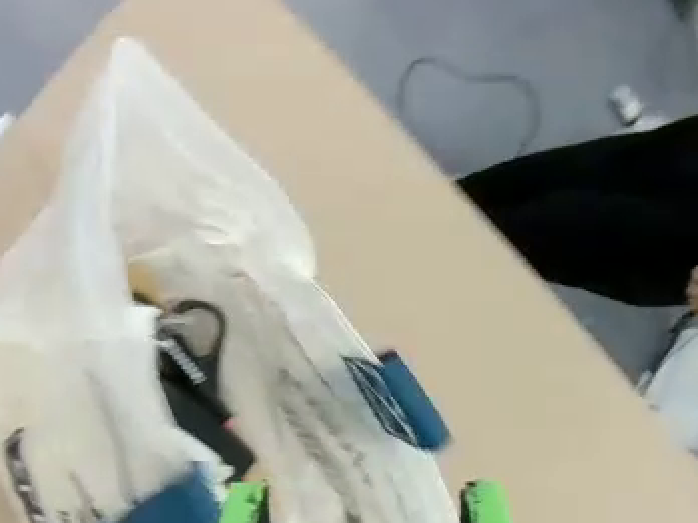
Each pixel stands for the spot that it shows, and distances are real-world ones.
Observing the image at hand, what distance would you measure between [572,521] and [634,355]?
1.58 m

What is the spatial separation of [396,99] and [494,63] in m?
0.39

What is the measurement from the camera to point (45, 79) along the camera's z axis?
53.00 inches

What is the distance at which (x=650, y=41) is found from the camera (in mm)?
2446

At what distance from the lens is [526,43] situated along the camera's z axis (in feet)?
6.79

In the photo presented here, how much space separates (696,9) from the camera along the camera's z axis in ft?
8.60

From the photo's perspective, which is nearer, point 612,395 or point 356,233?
point 356,233

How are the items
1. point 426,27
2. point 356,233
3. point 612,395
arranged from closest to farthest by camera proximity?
point 356,233 < point 612,395 < point 426,27

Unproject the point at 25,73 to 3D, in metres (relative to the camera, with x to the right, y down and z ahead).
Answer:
(-0.643, -0.383, 1.324)

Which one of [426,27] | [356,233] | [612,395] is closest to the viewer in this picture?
[356,233]

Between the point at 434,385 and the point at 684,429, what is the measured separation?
1.59 m

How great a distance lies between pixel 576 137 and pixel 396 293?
1.73 meters

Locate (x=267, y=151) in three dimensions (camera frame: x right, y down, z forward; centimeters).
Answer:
(-6.3, -8.7, 56.3)

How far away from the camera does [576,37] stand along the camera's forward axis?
220.4 cm

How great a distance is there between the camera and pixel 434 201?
65.9cm

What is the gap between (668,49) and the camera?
251.6 centimetres

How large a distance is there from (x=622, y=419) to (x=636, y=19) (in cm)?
205.7

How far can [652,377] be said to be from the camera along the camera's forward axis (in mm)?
2210

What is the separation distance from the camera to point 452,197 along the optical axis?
67.2cm

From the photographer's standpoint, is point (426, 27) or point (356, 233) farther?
point (426, 27)

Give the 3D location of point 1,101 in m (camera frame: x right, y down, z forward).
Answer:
(-0.681, -0.323, 1.299)

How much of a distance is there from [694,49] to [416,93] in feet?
5.01
